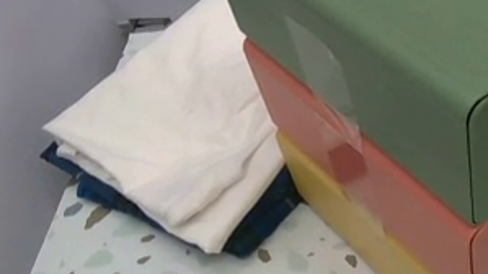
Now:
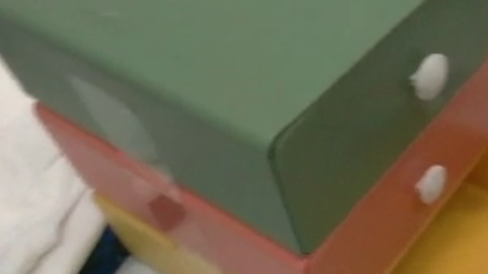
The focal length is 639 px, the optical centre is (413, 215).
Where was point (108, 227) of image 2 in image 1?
[284, 169]
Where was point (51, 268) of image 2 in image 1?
[231, 202]
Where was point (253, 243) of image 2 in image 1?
[435, 213]
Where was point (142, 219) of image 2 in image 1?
[322, 167]
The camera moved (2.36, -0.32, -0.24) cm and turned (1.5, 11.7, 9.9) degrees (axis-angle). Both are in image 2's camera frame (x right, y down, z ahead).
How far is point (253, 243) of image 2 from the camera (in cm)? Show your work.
Match in image 1: (435, 213)
Lens distortion: small
With the camera's turn undone = (435, 213) rotated by (-1.5, -11.7, -9.9) degrees = (305, 237)
Parallax in x = 305 − 253 = 52 px
Pixels from centre = 305 − 413 = -108 px
Depth = (focal length × move right − pixels from centre × move ahead) ÷ parallax = (639 × 2.36 − (-108) × (-0.24)) ÷ 52 = (1508.04 − 25.92) ÷ 52 = 1482.12 ÷ 52 = 28.5 cm
